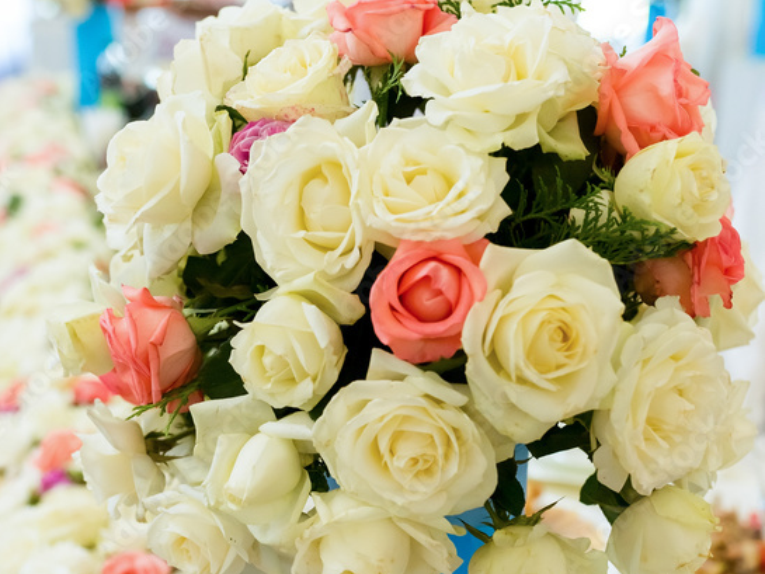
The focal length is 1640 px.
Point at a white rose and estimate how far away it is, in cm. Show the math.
Pixel: (542, 337)
Edges: (514, 441), (567, 239)
Apparent size = sqrt((567 - 514)^2 + (441 - 239)^2) = 209 px
Real size ≈ 8.7 cm
Depth = focal length * real size / apparent size = 1640 * 8.7 / 209 = 68.3 cm
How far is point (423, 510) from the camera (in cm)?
69.9
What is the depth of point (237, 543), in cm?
76.1
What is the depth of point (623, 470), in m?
0.728
